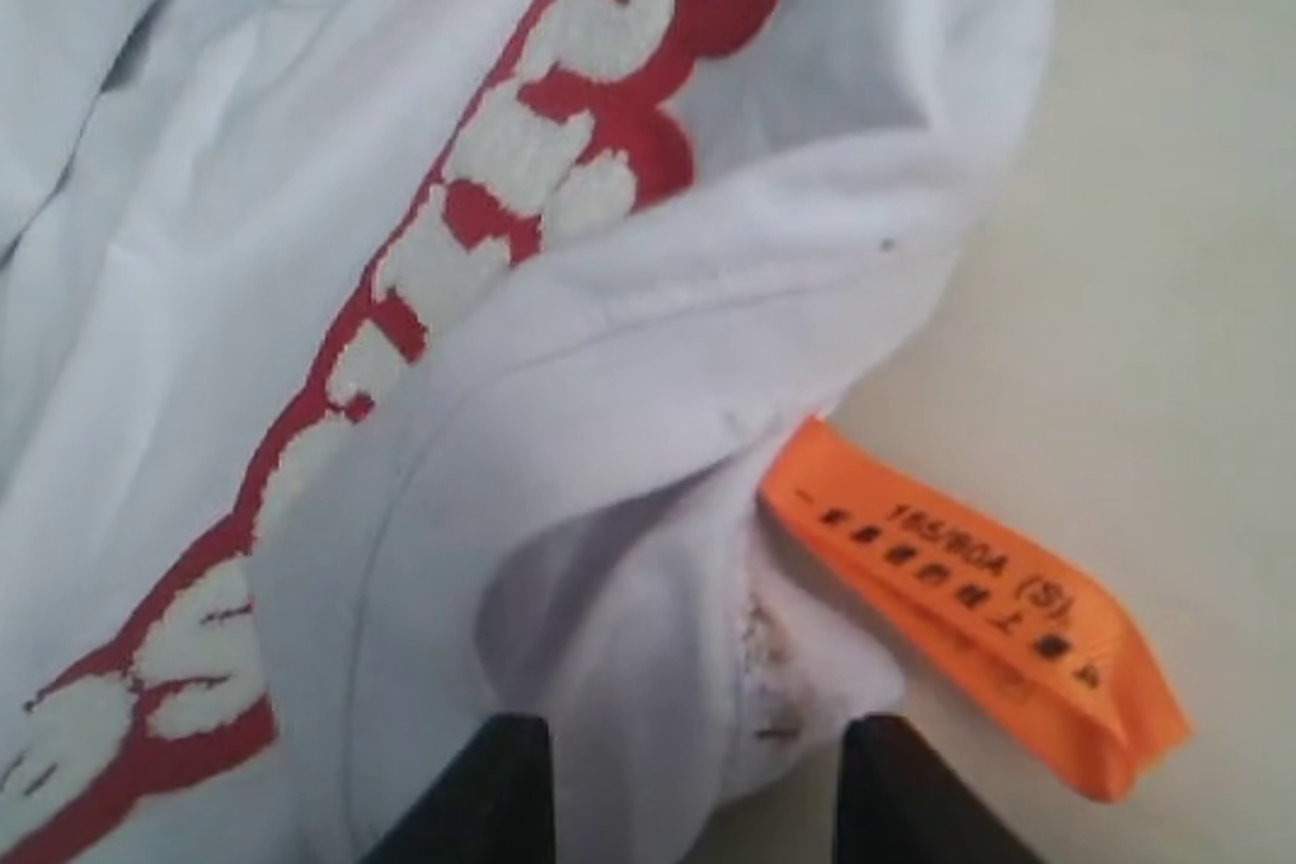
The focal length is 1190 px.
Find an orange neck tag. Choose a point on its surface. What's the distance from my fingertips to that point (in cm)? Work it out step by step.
Where the fingertips would meet: pixel (685, 790), depth ≈ 12.0 cm
Orange neck tag: pixel (1025, 632), depth ≈ 12.0 cm
Ahead = object depth - fingertip depth = 12.0 - 12.0 = 0.0 cm
Right of the fingertips ≈ 3.4 cm
Down from the fingertips ≈ -1.6 cm
Straight-line distance = √(ahead² + right² + down²) = √(0.0² + 3.4² + (-1.6)²) = 3.8 cm
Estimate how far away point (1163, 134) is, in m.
0.16
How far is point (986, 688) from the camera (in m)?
0.12
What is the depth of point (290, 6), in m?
0.31
